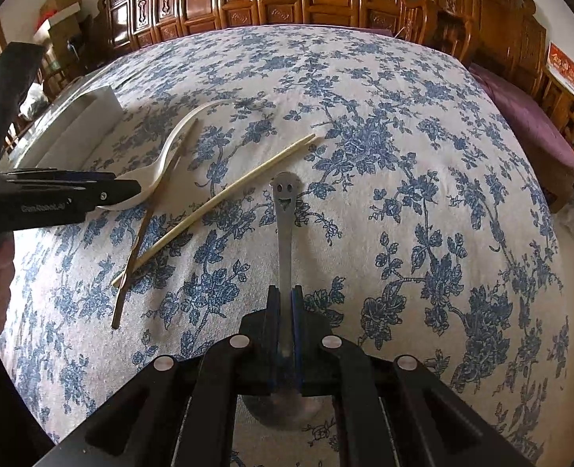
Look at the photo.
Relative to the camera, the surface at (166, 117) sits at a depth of 23.8 cm.
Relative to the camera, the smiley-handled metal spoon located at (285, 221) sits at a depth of 15.3 cm.
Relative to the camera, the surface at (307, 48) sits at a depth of 32.5 cm.
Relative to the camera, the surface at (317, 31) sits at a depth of 40.0 cm.
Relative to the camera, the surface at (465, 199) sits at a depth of 15.5 cm.
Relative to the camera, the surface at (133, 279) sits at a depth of 14.0 cm.
